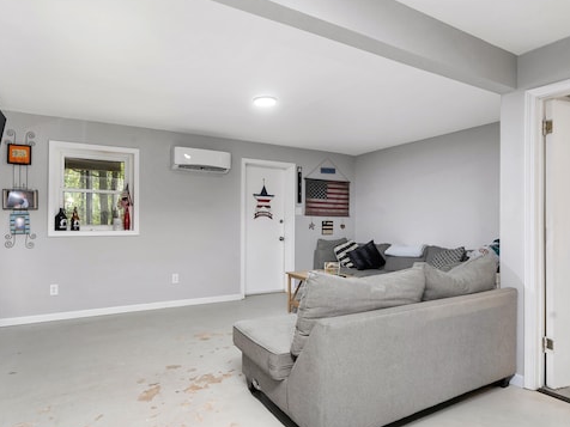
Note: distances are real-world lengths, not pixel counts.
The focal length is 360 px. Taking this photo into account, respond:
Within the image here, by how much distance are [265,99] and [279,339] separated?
7.36 feet

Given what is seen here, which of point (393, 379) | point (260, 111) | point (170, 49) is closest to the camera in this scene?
point (393, 379)

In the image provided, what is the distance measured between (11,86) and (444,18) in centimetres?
343

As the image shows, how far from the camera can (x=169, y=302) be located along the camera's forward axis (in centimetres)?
455

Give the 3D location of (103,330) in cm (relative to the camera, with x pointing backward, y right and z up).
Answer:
(-355, -185, -119)

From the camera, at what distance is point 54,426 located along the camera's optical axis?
74.9 inches

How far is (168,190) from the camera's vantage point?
4583 millimetres

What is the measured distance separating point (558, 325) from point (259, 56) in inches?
109

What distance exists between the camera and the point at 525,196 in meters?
2.57

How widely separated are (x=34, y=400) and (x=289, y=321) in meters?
1.70

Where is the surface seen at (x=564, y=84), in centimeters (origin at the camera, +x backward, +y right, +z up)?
(-244, 177, 82)

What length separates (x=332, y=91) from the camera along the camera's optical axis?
131 inches

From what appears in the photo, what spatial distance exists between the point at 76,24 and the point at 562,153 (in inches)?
128

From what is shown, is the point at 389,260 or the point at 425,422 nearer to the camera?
the point at 425,422

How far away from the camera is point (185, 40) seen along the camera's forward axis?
2.33 metres

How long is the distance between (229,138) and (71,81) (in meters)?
2.29

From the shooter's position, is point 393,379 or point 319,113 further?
point 319,113

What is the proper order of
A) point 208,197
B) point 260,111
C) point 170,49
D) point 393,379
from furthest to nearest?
point 208,197 → point 260,111 → point 170,49 → point 393,379

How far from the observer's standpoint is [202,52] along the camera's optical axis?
2.49 meters

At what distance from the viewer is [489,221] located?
447cm

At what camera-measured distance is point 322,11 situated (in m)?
1.67

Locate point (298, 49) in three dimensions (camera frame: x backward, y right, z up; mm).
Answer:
(-2508, 87, 1126)
